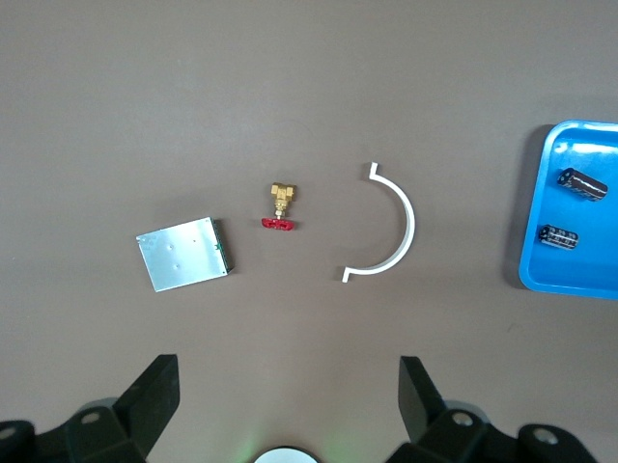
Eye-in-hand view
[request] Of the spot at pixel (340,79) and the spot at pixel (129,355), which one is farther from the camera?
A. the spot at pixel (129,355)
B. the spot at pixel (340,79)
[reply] A.
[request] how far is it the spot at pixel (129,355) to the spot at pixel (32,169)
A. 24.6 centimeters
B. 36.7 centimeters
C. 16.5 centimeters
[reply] B.
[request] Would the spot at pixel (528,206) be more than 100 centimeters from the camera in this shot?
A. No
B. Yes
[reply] A.
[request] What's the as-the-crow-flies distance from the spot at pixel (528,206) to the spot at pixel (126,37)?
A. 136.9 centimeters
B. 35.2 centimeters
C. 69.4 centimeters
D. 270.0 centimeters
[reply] C.
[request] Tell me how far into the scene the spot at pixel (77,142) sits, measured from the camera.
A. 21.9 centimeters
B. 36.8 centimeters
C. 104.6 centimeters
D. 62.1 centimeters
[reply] D.
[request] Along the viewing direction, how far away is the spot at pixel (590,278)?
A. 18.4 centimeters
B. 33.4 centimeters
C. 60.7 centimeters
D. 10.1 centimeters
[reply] C.
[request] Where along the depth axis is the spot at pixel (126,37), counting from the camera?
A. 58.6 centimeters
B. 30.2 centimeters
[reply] A.
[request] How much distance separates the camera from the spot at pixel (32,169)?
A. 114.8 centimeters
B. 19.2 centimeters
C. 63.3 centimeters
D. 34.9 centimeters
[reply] C.
